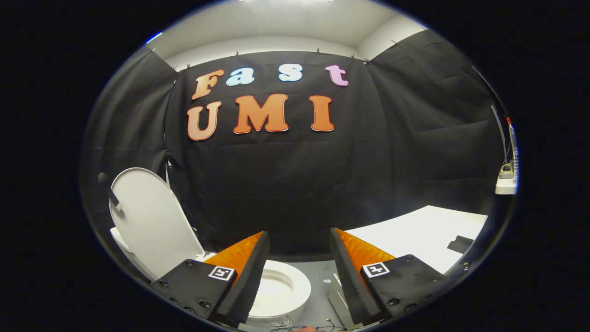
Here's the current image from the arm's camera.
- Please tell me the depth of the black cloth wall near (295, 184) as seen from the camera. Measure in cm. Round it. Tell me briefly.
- The depth is 108 cm.
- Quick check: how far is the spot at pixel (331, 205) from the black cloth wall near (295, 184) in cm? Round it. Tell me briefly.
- It comes to 34 cm.
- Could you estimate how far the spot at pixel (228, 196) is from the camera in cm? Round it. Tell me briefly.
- 109 cm from the camera.
